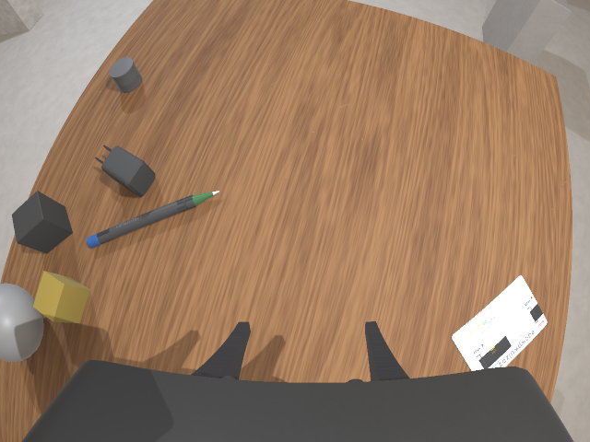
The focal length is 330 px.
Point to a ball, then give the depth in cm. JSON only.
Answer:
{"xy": [8, 322], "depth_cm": 17.4}

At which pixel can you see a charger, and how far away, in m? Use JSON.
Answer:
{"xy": [128, 170], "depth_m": 0.229}

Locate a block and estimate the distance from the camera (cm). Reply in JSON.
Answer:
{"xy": [61, 298], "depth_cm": 20.0}

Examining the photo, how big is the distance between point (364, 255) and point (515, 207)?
0.494 feet

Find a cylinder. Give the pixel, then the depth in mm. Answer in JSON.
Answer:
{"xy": [125, 75], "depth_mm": 270}

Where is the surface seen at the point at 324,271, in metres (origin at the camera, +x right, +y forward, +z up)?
(0.021, 0.236, -0.037)

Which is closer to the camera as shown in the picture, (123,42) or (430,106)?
(430,106)

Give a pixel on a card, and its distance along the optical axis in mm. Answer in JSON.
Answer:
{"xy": [501, 328], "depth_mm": 216}

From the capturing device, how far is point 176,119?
27.9 cm

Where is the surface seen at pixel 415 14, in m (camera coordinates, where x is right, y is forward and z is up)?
(0.531, 1.214, 0.953)

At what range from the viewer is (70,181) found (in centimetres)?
26.5

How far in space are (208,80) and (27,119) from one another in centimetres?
147.8

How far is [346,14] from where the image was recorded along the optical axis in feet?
1.039

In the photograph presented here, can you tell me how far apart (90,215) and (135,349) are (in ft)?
0.407

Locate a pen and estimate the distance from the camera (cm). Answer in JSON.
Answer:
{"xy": [147, 218], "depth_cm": 24.2}

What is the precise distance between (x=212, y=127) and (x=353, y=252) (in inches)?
6.36

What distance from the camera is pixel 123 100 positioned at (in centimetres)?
28.9

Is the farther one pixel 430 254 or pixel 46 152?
pixel 46 152

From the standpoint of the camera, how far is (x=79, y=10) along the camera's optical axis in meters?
1.344

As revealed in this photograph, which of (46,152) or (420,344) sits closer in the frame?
(420,344)

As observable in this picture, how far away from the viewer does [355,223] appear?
9.68 inches

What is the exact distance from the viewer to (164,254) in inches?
9.56

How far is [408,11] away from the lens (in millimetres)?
1219
